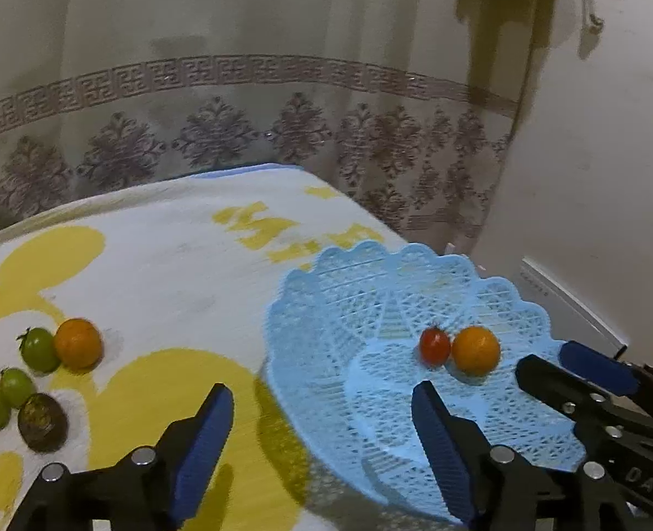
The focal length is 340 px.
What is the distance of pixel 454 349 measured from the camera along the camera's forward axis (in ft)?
0.742

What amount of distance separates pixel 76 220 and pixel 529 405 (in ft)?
1.715

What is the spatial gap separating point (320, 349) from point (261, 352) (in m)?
0.047

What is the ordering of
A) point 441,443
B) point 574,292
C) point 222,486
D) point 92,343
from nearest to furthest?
point 441,443
point 222,486
point 92,343
point 574,292

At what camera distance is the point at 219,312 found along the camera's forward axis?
25.9 centimetres

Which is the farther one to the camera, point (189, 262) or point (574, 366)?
point (189, 262)

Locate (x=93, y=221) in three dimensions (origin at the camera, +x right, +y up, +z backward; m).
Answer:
(-0.293, 0.064, -0.353)

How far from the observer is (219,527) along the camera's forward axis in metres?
0.134

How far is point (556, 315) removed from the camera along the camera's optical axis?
0.801 meters

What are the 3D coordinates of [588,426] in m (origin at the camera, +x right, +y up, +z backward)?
(0.106, -0.061, -0.093)

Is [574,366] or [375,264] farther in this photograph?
[375,264]

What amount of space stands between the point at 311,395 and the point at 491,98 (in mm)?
913

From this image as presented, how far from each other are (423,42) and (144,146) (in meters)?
0.501

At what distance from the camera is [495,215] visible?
3.054 feet

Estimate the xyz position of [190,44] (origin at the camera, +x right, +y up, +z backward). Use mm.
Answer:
(-195, 332, -390)

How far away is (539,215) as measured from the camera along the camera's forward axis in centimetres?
81.0

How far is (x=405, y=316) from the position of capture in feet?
0.868

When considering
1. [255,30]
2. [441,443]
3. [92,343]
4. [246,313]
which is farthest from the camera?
[255,30]

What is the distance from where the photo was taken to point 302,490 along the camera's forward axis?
6.23 inches

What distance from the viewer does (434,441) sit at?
0.292ft

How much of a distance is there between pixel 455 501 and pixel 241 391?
16.9cm

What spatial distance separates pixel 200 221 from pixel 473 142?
80.8 cm

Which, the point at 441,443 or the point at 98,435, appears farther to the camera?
the point at 98,435
